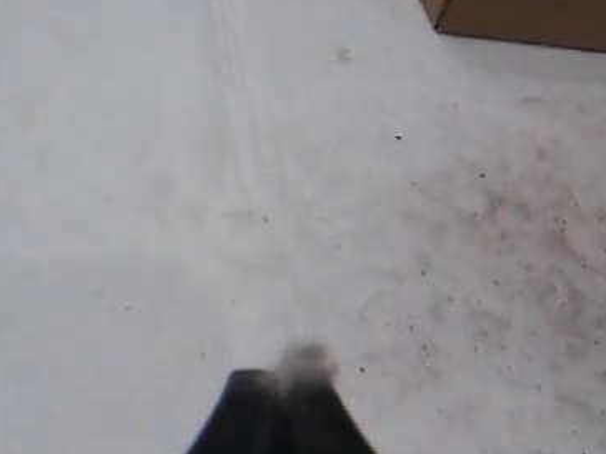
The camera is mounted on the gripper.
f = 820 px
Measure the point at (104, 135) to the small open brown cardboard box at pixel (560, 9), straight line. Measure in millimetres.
241 mm
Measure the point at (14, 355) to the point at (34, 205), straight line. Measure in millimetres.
57 mm
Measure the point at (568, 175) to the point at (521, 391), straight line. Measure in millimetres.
123 mm
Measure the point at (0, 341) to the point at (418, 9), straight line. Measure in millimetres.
279 mm
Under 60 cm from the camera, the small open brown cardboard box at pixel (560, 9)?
yes
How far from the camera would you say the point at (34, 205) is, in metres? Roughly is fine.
0.27 m
